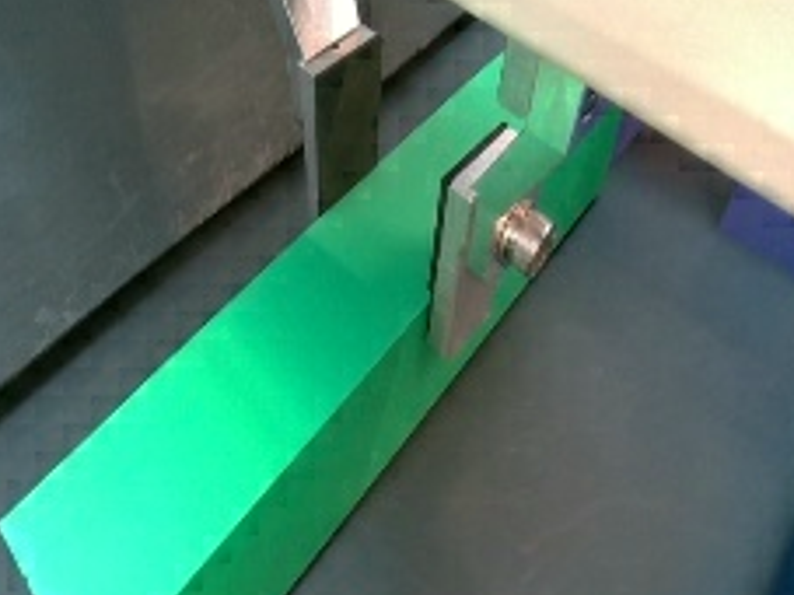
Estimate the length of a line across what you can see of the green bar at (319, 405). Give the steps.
Physical span ≈ 5.2 cm
Edge pixels: (224, 310), (382, 468)
Apparent span = √((382 − 224)² + (468 − 310)²) = 223 px
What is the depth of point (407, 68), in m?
0.261
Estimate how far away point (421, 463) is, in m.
0.159
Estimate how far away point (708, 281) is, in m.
0.187
